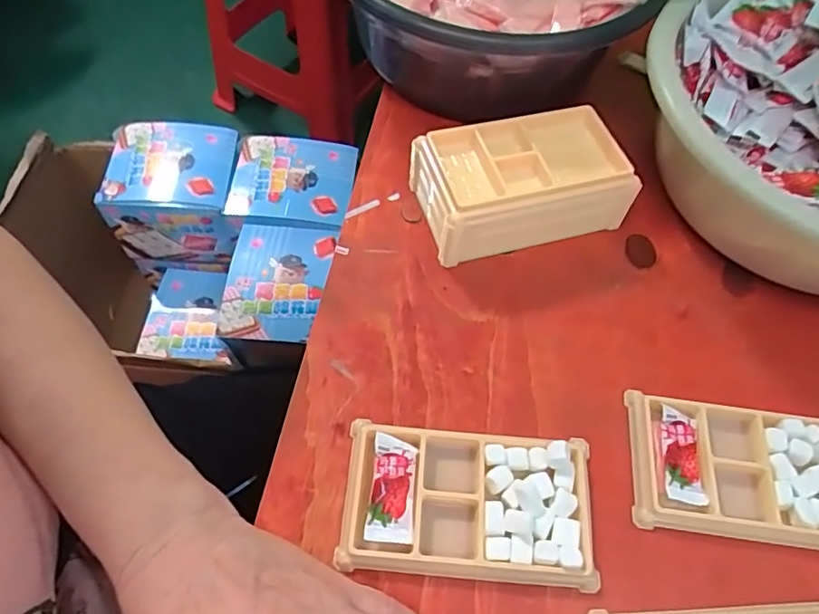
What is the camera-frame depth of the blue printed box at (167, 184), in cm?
82.3
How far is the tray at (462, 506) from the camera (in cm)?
31.0
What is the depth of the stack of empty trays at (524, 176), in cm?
39.8
